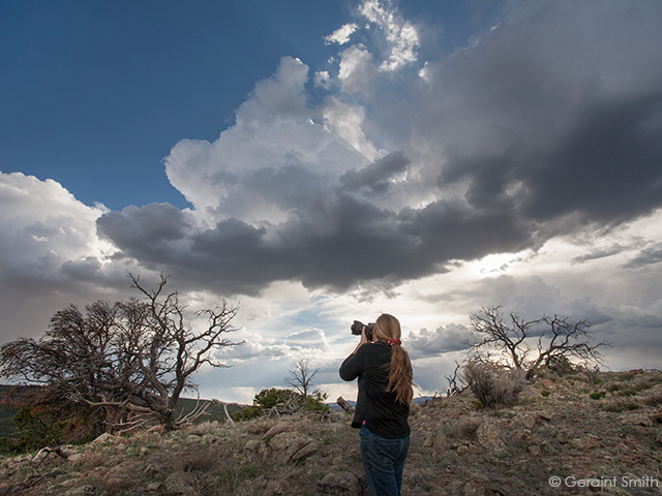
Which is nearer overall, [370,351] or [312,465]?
[370,351]

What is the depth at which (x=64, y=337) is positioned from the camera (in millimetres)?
17611

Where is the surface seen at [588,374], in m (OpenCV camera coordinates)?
(10.44, 5.24, 13.83)

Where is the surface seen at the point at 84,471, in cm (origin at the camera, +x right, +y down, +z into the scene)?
(-499, 458, 684)

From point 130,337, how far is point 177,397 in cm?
581

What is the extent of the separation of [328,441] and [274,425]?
8.75 ft

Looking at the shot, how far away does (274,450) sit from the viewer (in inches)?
280

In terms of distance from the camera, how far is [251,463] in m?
6.53

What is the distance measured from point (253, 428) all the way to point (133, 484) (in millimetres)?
4187

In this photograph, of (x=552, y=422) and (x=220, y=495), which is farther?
(x=552, y=422)

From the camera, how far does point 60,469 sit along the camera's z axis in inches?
280

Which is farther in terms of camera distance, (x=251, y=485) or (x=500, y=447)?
(x=500, y=447)

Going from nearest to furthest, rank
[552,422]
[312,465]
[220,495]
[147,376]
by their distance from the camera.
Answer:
[220,495] < [312,465] < [552,422] < [147,376]

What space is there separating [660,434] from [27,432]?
1154 inches

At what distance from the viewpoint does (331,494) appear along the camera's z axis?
4.87 metres

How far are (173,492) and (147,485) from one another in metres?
0.72

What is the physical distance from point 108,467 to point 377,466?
662 cm

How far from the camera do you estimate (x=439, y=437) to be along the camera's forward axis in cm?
714

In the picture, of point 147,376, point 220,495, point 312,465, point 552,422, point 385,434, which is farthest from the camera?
point 147,376

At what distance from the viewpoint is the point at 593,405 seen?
8.53 m

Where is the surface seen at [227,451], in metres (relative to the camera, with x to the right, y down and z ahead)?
(-2.20, 4.35, 7.17)

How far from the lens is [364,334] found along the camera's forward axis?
402cm

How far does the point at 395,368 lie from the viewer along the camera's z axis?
3.33 meters
